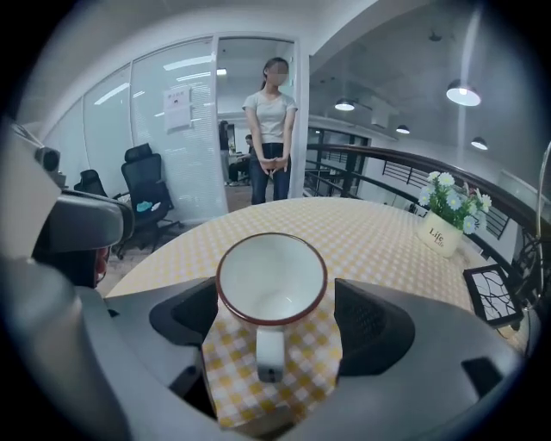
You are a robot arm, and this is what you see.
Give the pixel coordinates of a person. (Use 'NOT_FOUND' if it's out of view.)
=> (271, 121)
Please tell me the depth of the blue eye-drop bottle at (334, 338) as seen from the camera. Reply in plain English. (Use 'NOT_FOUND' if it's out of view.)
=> NOT_FOUND
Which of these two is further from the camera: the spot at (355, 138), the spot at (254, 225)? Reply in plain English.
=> Probably the spot at (355, 138).
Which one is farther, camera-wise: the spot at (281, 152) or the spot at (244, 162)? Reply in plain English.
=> I'd go with the spot at (244, 162).
